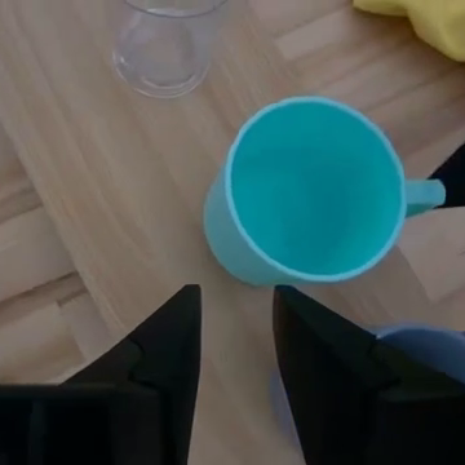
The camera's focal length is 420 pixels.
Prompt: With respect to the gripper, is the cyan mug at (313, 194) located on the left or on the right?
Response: Right

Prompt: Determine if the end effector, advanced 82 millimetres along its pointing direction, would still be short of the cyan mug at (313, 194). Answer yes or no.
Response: Yes

